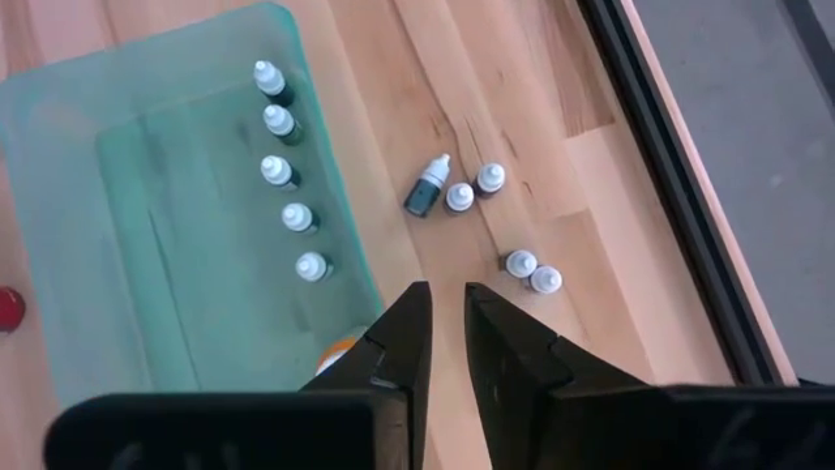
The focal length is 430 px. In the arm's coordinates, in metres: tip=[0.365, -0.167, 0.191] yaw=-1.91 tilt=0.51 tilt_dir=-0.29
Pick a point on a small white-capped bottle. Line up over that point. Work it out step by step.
Small white-capped bottle: at (279, 122)
Spot straight below the gripper: (437, 300)
Gap right in the image ≈ -0.104 m
Gap up in the image ≈ 0.116 m
Image right, in the arm's axes = (cos(yaw), sin(yaw)) = (cos(-1.91), sin(-1.91)) = (-0.333, -0.943)
Image up, in the arm's axes = (-sin(yaw), cos(yaw)) = (0.943, -0.333)
Move = gap right · image right + gap up · image up = -0.104 · (-0.333, -0.943) + 0.116 · (0.943, -0.333) = (0.144, 0.059) m
New position = tip + move = (0.365, -0.167) + (0.144, 0.059) = (0.509, -0.108) m
Distance to move = √(0.144² + 0.059²) = 0.156 m
Lined up before moving (within 0.02 m)? 0.156 ≥ 0.02, so no
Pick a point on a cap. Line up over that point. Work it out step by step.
Cap: at (270, 82)
Spot straight below the gripper: (437, 300)
Gap right in the image ≈ -0.112 m
Gap up in the image ≈ 0.144 m
Image right, in the arm's axes = (cos(yaw), sin(yaw)) = (cos(-1.91), sin(-1.91)) = (-0.333, -0.943)
Image up, in the arm's axes = (-sin(yaw), cos(yaw)) = (0.943, -0.333)
Move = gap right · image right + gap up · image up = -0.112 · (-0.333, -0.943) + 0.144 · (0.943, -0.333) = (0.173, 0.058) m
New position = tip + move = (0.365, -0.167) + (0.173, 0.058) = (0.538, -0.109) m
Distance to move = √(0.173² + 0.058²) = 0.182 m
Lined up before moving (within 0.02 m)? 0.182 ≥ 0.02, so no
